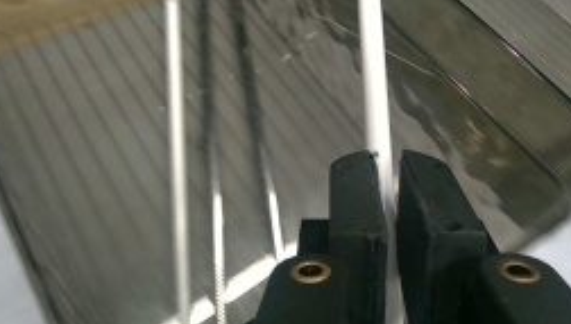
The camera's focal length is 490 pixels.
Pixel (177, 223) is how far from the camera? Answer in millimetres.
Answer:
223 millimetres
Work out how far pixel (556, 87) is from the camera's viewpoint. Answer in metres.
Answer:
0.287 metres
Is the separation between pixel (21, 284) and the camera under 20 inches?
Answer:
yep
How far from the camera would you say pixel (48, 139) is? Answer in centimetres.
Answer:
24.7 centimetres
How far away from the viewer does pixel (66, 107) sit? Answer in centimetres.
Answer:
25.9 centimetres
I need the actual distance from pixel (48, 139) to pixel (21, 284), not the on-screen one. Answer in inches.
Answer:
2.8 inches
